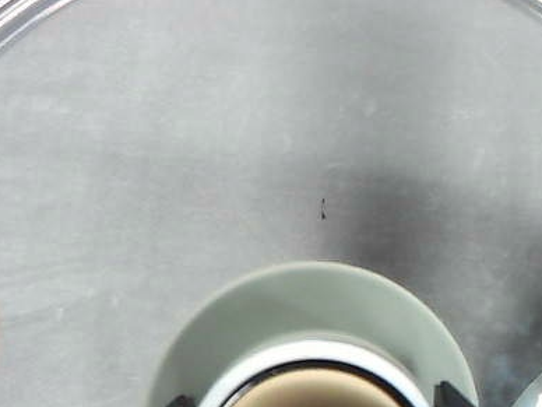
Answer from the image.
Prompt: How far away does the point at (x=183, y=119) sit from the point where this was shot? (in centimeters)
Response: Roughly 48 centimeters.

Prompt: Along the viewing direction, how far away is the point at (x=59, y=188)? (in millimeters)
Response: Roughly 471 millimeters.

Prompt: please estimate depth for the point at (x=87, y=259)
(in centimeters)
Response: Roughly 45 centimeters.

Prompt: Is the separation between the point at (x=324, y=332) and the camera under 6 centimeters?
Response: No.

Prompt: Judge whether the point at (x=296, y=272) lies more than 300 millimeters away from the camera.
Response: No.

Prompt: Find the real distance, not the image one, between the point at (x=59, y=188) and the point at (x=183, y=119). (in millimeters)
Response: Roughly 101 millimeters.

